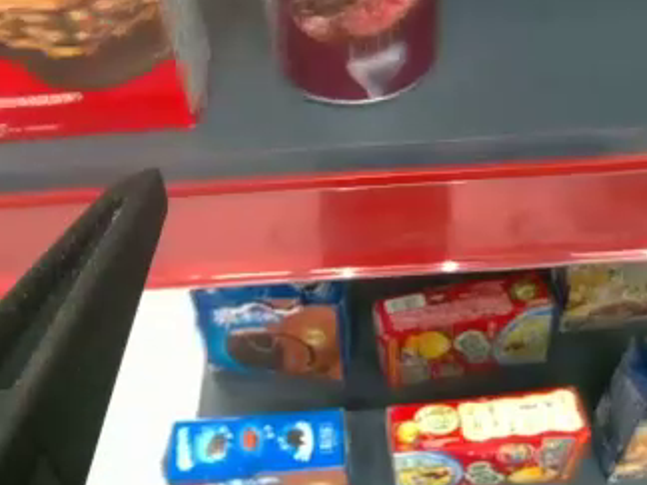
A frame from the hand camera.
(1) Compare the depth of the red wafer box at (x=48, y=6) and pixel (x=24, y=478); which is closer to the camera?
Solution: pixel (x=24, y=478)
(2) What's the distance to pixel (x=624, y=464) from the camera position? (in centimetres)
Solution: 46.4
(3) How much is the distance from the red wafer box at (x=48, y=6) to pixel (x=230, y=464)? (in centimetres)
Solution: 34.9
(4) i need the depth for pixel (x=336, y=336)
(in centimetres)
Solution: 51.8
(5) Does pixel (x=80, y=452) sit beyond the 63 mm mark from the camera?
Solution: Yes
